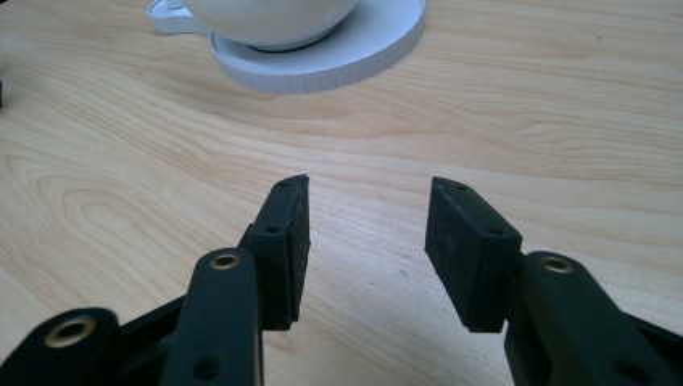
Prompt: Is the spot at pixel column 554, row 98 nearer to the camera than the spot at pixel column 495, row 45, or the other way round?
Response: The spot at pixel column 554, row 98

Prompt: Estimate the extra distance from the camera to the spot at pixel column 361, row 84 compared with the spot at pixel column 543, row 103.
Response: 0.034 metres

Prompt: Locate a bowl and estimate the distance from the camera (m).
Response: column 264, row 20, 0.202 metres

